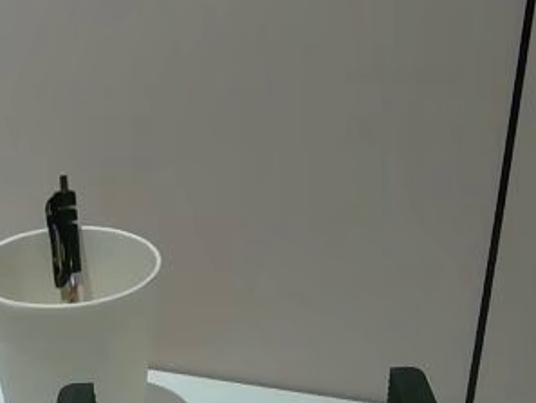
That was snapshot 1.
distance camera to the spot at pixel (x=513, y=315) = 39.0 centimeters
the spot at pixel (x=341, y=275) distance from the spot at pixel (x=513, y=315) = 9.3 centimeters
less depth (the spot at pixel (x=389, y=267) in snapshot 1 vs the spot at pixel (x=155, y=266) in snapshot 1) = the spot at pixel (x=155, y=266) in snapshot 1
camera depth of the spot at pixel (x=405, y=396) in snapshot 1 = 15.9 centimeters
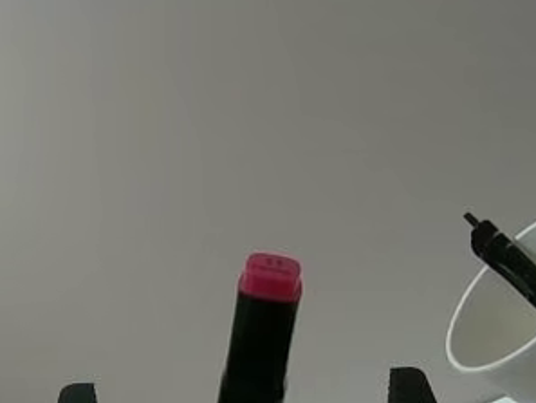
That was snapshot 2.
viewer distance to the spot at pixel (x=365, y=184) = 42.3 centimeters
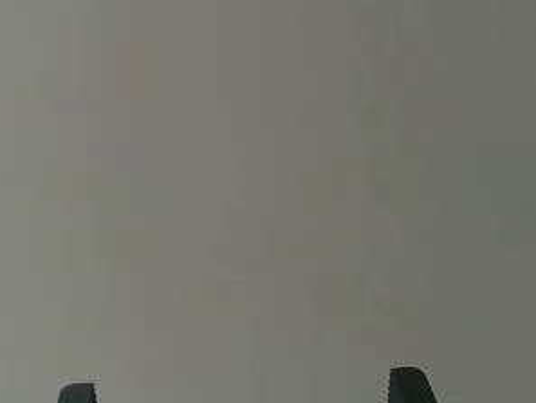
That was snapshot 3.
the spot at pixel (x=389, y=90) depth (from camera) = 19.6 centimeters
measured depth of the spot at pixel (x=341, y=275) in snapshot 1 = 40.3 centimeters
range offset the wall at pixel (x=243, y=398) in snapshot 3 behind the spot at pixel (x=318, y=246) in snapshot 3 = 4.2 centimeters
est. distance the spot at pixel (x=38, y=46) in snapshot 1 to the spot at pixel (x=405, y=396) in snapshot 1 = 30.9 centimeters
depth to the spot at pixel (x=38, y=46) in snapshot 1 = 38.9 centimeters
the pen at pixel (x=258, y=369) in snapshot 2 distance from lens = 16.0 centimeters
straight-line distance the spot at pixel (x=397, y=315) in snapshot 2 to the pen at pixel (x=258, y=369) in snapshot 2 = 33.8 centimeters
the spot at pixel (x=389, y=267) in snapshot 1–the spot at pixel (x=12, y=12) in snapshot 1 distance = 25.2 centimeters
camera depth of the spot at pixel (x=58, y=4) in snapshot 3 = 23.4 centimeters
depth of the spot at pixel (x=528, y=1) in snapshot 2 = 31.6 centimeters
